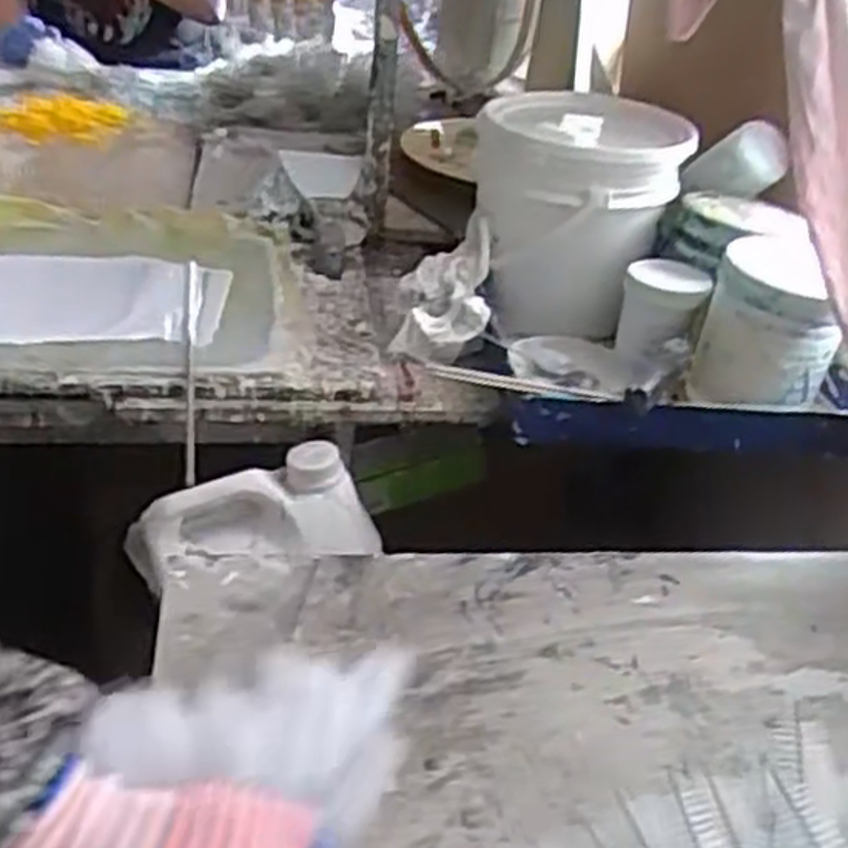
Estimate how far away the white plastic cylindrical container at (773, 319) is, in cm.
90.4
